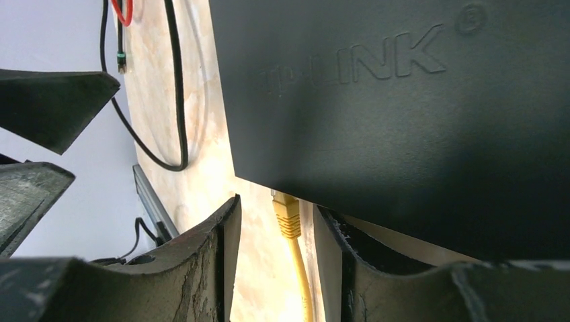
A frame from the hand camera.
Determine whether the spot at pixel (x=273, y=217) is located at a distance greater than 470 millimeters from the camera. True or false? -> false
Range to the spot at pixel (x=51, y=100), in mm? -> It's roughly 187 millimeters from the lens.
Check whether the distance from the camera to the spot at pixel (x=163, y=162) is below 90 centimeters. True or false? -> true
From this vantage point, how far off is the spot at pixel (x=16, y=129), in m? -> Roughly 0.194 meters.
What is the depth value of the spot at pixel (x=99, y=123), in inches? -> Around 23.7 inches.
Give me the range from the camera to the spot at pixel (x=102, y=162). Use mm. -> Close to 636 millimeters.
